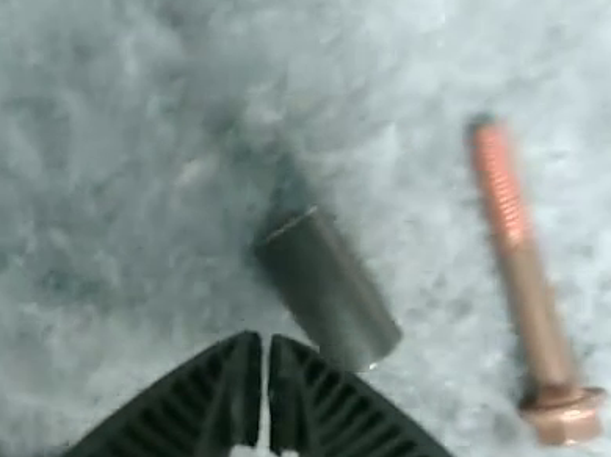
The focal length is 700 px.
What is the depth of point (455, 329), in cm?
16.2
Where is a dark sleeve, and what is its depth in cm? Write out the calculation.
Location: (329, 288)
Opposite edges: (282, 224), (377, 361)
Apparent size = √((377 − 282)² + (361 − 224)²) = 167 px
Real size ≈ 3.4 cm
Distance = focal length × real size / apparent size = 700 × 3.4 / 167 = 14.3 cm
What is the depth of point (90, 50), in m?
0.14
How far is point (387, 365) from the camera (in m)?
0.16
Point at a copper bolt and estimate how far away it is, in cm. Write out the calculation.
Location: (533, 291)
Opposite edges: (470, 153), (577, 442)
Apparent size = √((577 − 470)² + (442 − 153)²) = 308 px
Real size ≈ 6.8 cm
Distance = focal length × real size / apparent size = 700 × 6.8 / 308 = 15.5 cm
